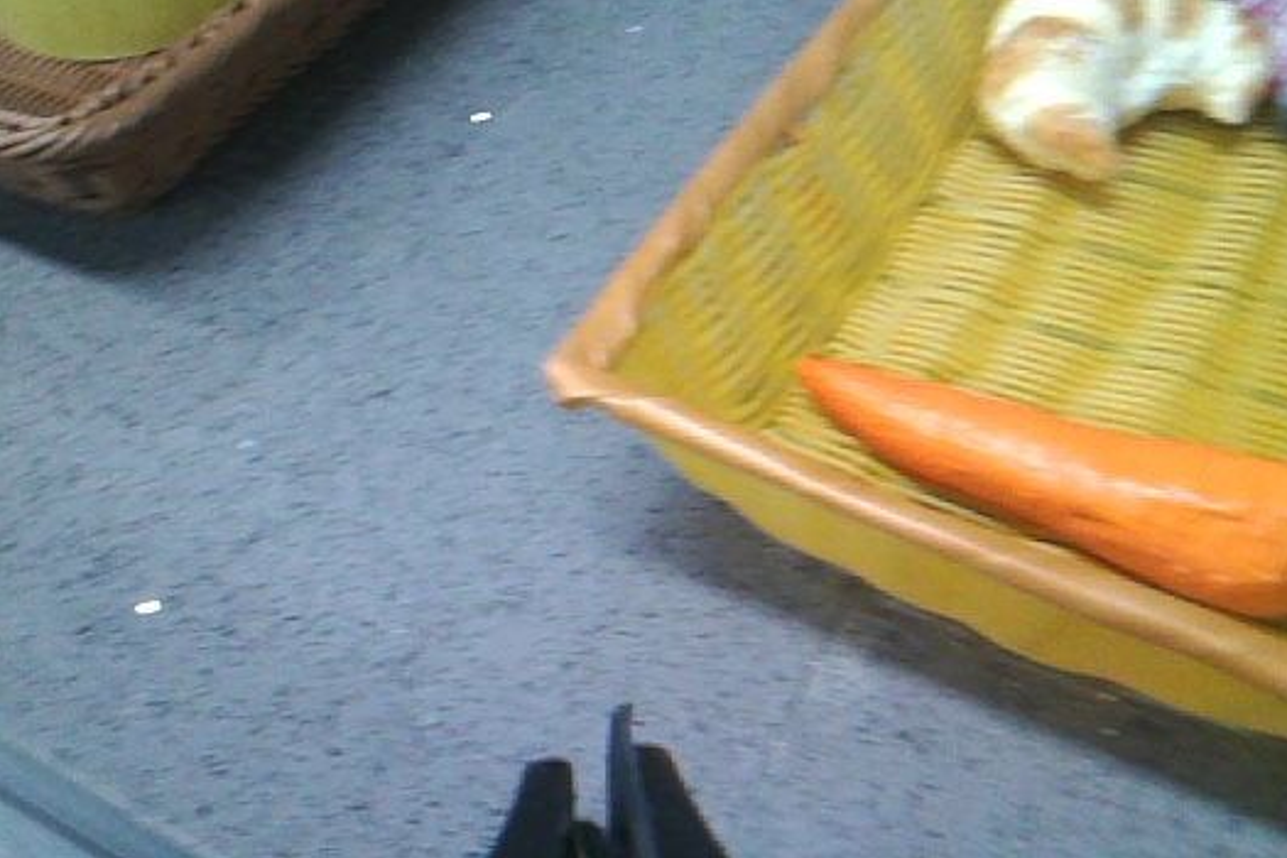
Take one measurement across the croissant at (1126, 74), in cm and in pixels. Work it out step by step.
Physical size ≈ 9.5 cm
Edges: (987, 51), (1260, 97)
Size in pixels = √((1260 - 987)² + (97 - 51)²) = 277 px
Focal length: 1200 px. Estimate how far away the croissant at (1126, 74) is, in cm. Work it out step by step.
Distance = focal length · physical size / size in pixels = 1200 · 9.5 / 277 = 41.2 cm
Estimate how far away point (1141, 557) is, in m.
0.303
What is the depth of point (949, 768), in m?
0.314
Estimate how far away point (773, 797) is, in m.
0.311
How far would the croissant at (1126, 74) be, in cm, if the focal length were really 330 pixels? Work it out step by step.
Distance = focal length · physical size / size in pixels = 330 · 9.5 / 277 = 11.3 cm
